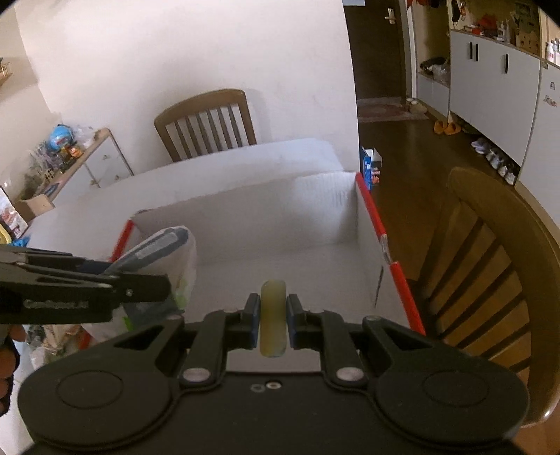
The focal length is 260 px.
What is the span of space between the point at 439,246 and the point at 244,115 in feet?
3.12

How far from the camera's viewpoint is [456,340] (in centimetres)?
78.1

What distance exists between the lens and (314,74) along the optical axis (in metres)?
1.03

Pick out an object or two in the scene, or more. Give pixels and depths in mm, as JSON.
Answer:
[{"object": "packet", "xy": [165, 252], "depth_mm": 172}, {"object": "box", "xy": [280, 217], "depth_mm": 302}]

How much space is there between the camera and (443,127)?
72.63 inches

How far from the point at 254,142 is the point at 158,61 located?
2.079 feet

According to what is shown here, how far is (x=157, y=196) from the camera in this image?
0.53 meters

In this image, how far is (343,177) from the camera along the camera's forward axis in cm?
26.3

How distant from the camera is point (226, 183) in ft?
1.62

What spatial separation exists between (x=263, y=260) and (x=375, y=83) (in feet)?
9.41

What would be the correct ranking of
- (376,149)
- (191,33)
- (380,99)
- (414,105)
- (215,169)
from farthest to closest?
(380,99) > (414,105) > (376,149) > (191,33) > (215,169)

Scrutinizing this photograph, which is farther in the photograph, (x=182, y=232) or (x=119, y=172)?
(x=119, y=172)

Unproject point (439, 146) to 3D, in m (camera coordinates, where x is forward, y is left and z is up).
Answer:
(1.749, -1.366, 0.775)

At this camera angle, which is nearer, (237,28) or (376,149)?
(237,28)

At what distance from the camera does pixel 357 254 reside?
315 millimetres

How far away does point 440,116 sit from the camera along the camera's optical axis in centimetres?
195.9

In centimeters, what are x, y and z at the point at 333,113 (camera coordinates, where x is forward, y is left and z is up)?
(118.4, -29.6, 63.5)

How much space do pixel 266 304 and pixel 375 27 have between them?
9.862 feet
